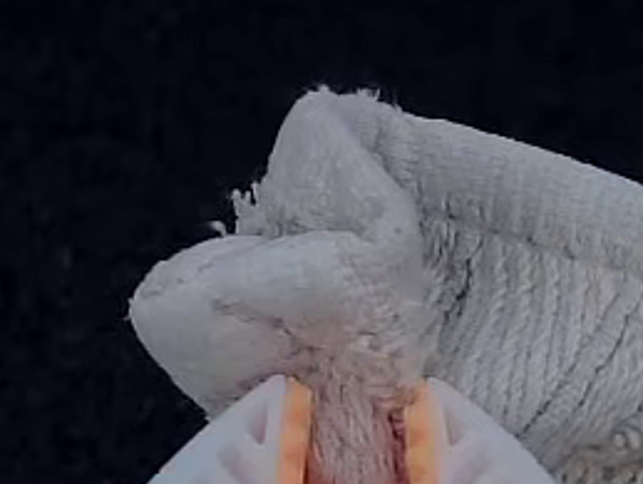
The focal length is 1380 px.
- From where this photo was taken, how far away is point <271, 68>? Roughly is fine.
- 22 cm
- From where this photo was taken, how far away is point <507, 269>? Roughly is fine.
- 15 cm
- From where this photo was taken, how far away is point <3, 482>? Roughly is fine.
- 18 cm
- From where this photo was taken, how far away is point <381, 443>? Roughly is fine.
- 14 cm
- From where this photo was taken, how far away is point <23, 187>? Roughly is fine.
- 21 cm
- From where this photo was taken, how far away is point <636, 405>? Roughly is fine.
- 14 cm
